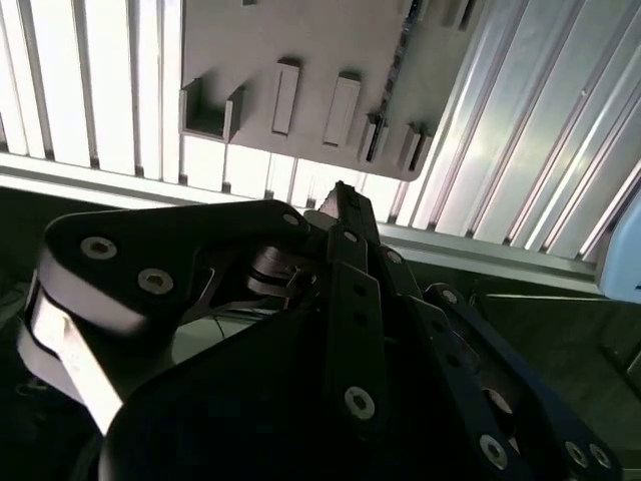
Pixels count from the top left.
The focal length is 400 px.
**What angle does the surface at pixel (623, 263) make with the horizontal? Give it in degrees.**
3 deg

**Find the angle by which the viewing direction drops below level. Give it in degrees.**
57 deg

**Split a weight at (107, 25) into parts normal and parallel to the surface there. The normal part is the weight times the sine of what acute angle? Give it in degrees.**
90 deg

